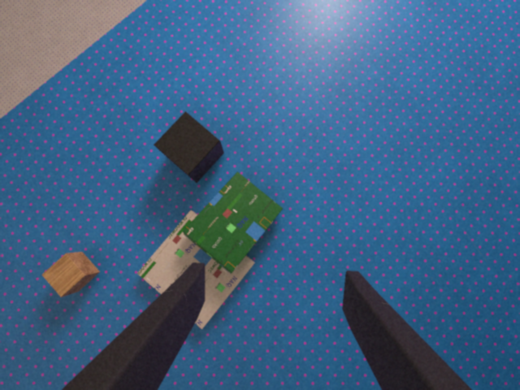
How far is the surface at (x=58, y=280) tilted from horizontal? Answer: approx. 0°
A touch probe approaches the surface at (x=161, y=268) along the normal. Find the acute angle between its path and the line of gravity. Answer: approx. 0°
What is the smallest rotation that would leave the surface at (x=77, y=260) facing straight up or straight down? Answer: approx. 89°
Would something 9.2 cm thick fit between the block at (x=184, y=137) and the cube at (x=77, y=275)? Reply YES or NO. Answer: YES
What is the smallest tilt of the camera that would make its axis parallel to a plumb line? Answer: approx. 8°
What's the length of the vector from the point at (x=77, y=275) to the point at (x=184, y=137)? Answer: approx. 18.3 cm
